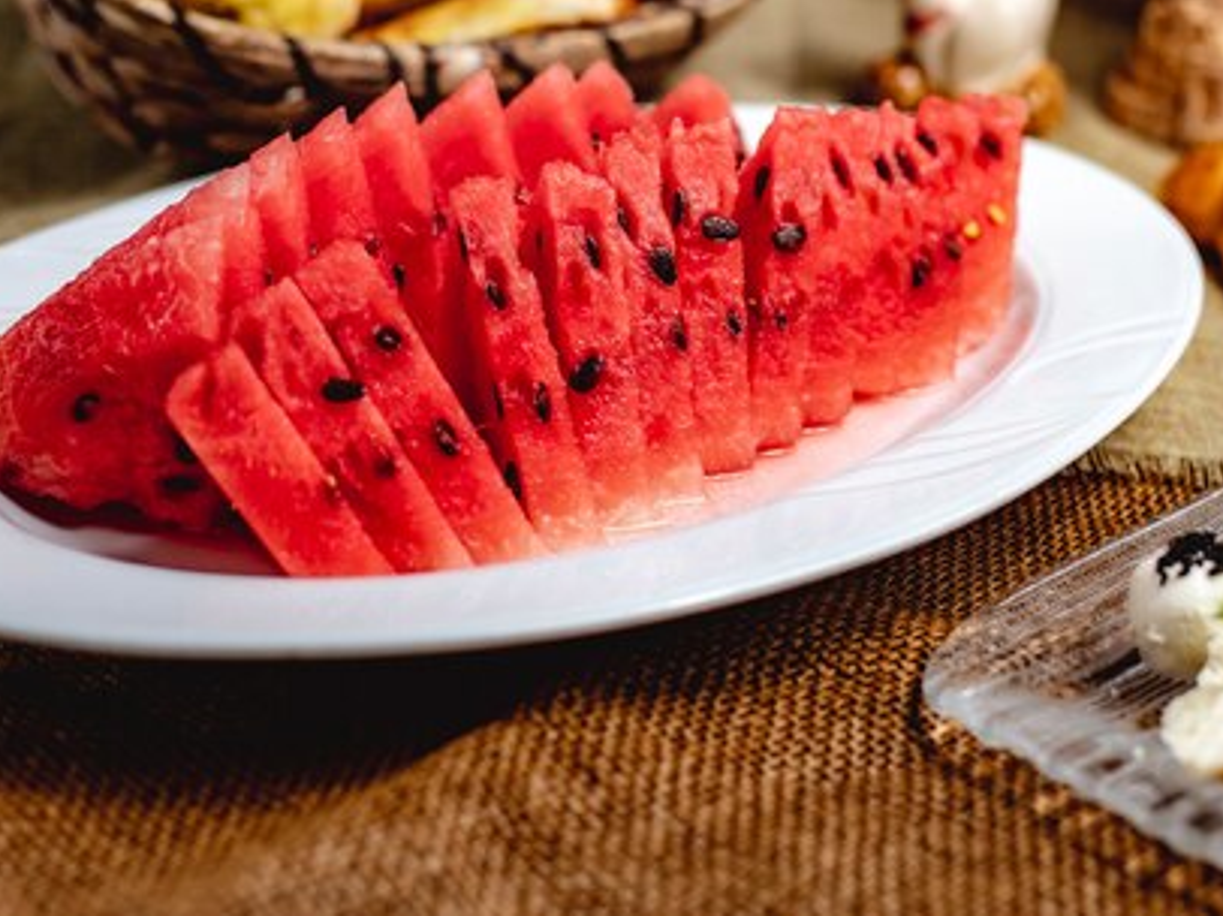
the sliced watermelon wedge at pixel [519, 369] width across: 2.2 cm.
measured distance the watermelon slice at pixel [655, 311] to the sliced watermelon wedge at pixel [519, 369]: 3.5 cm.
